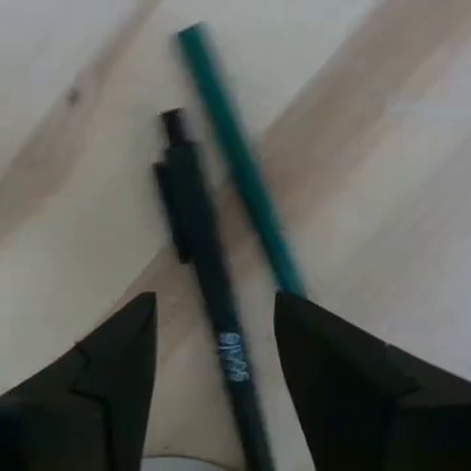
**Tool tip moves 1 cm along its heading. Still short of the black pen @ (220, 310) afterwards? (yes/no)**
yes

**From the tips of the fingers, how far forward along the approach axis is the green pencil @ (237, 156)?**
0.03 m

